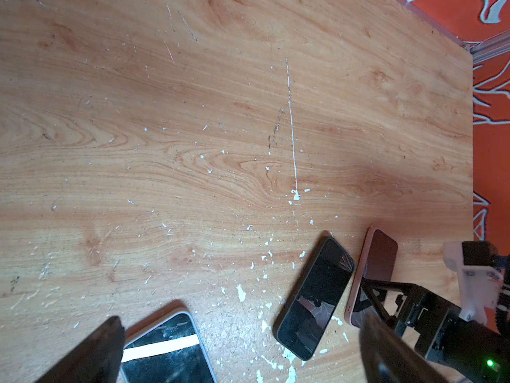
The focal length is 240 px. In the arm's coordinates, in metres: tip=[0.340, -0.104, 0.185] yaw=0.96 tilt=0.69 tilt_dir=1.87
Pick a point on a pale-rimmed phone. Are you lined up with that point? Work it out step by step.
Pale-rimmed phone: pixel (165, 358)
Going straight down, the gripper lands at: (161, 254)
Error right in the picture ≈ 0.004 m
Error up in the picture ≈ -0.094 m
Picture right, in the arm's axes = (cos(yaw), sin(yaw)) = (cos(0.96), sin(0.96)) = (0.574, 0.819)
Picture up, in the arm's axes = (-sin(yaw), cos(yaw)) = (-0.819, 0.574)
Move = error right · picture right + error up · picture up = 0.004 · (0.574, 0.819) + (-0.094) · (-0.819, 0.574) = (0.079, -0.051) m
Target = tip + move = (0.340, -0.104) + (0.079, -0.051) = (0.419, -0.155) m
Distance to move = √(0.079² + (-0.051)²) = 0.094 m
Lined up (within 0.02 m)? 0.094 ≥ 0.02, so no
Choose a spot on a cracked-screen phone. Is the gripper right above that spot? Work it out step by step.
Cracked-screen phone: pixel (316, 300)
Going straight down, the gripper lands at: (161, 254)
Error right in the picture ≈ 0.205 m
Error up in the picture ≈ -0.075 m
Picture right, in the arm's axes = (cos(yaw), sin(yaw)) = (cos(0.96), sin(0.96)) = (0.574, 0.819)
Picture up, in the arm's axes = (-sin(yaw), cos(yaw)) = (-0.819, 0.574)
Move = error right · picture right + error up · picture up = 0.205 · (0.574, 0.819) + (-0.075) · (-0.819, 0.574) = (0.179, 0.125) m
Target = tip + move = (0.340, -0.104) + (0.179, 0.125) = (0.519, 0.021) m
Distance to move = √(0.179² + 0.125²) = 0.218 m
Lined up (within 0.02 m)? 0.218 ≥ 0.02, so no
